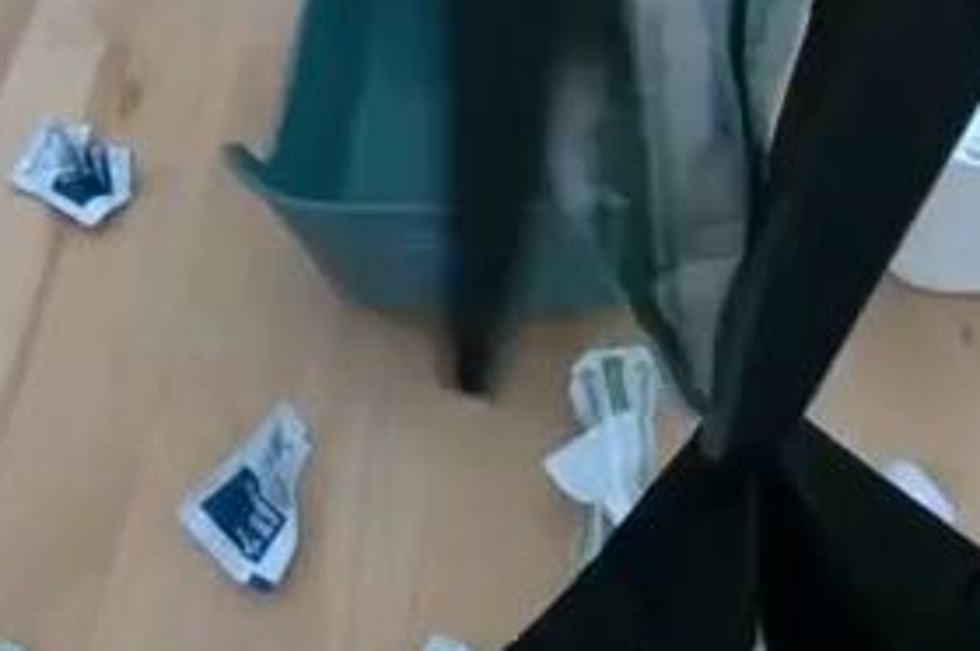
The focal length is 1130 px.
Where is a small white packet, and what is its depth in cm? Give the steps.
Location: (236, 512)
Edge pixels: (229, 459), (299, 532)
Apparent size = √((299 − 229)² + (532 − 459)²) = 101 px
Physical size ≈ 3.3 cm
Distance from the camera = focal length × physical size ÷ apparent size = 1130 × 3.3 ÷ 101 = 36.9 cm
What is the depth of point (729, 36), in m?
0.098
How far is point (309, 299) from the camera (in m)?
0.396
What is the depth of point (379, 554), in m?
0.345
